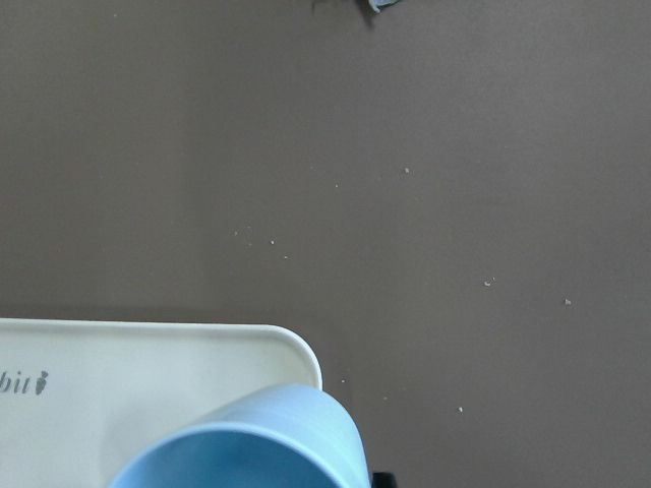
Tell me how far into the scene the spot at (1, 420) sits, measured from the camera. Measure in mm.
approximately 324 mm
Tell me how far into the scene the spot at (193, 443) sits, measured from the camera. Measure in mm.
approximately 185 mm
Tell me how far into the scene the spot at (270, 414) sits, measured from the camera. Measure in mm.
approximately 185 mm
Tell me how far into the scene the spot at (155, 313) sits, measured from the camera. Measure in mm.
approximately 312 mm
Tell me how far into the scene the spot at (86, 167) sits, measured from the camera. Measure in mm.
approximately 322 mm
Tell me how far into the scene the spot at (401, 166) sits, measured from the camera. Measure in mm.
approximately 292 mm
